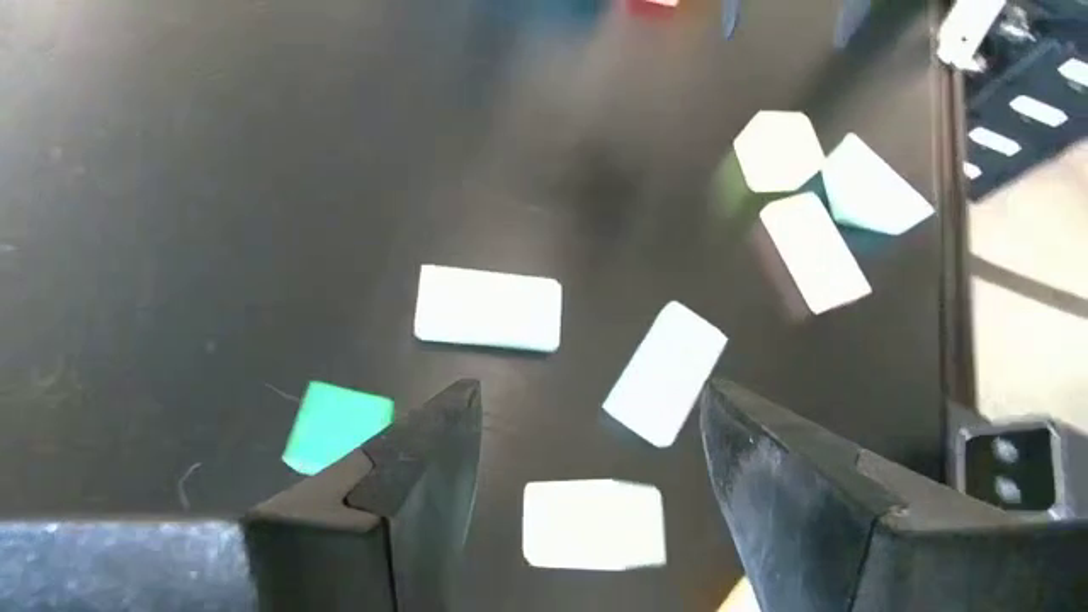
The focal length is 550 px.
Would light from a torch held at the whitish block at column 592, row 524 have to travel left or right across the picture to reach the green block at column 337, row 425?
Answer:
left
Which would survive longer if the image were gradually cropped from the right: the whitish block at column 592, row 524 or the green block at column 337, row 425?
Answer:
the green block
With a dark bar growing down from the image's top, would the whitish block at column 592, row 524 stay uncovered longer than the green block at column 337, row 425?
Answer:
yes
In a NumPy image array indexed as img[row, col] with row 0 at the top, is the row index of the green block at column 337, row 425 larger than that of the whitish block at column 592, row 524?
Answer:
no
